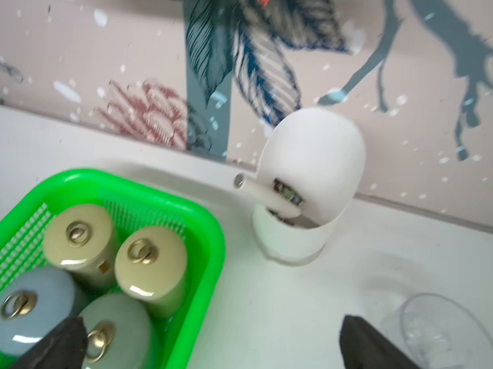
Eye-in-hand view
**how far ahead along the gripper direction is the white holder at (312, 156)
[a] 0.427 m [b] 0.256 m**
[b] 0.256 m

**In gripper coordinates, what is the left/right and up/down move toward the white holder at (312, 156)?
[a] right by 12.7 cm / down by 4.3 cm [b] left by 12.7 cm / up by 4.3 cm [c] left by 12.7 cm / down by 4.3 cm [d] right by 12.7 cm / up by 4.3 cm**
[a] right by 12.7 cm / down by 4.3 cm

